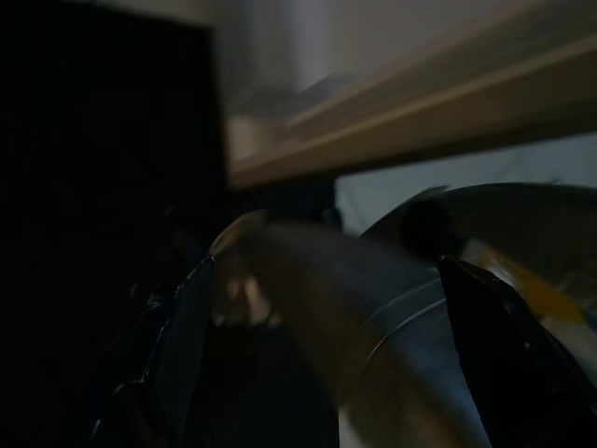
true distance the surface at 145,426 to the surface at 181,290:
0.028m
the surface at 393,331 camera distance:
0.134m
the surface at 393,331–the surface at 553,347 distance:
0.067m
